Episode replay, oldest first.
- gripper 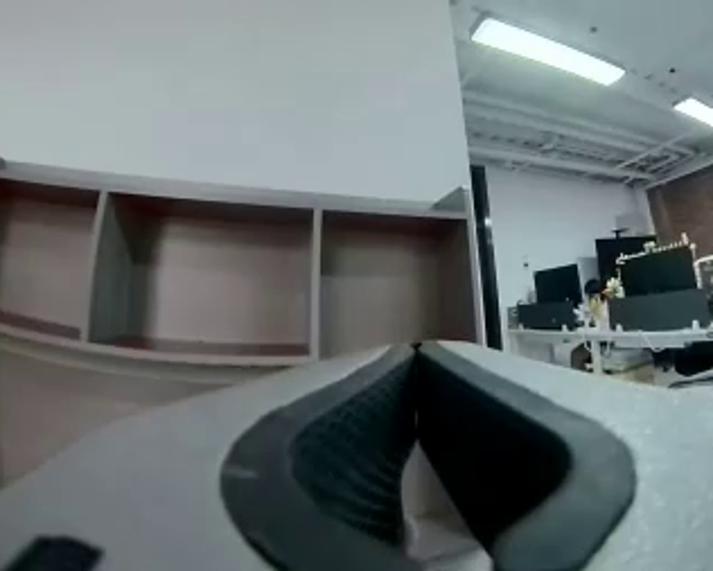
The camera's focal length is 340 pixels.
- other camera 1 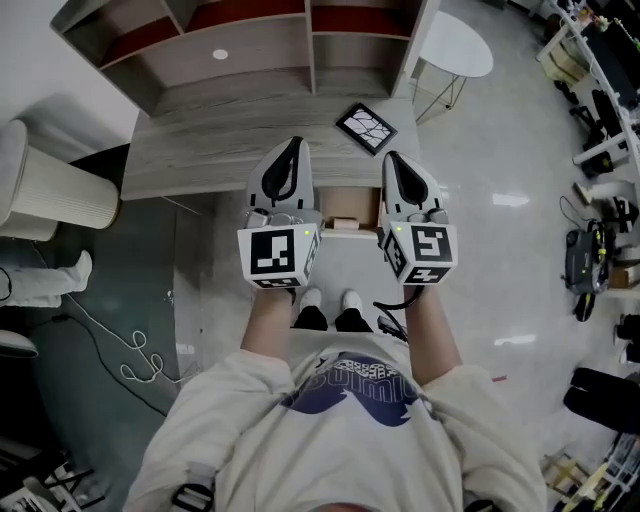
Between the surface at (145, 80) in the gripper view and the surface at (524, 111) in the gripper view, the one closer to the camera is the surface at (145, 80) in the gripper view.
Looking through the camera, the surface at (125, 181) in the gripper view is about 54.0 cm away.
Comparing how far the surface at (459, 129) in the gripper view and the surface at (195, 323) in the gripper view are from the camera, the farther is the surface at (459, 129) in the gripper view.
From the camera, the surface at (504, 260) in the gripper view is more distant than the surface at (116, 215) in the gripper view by 321.0 cm.
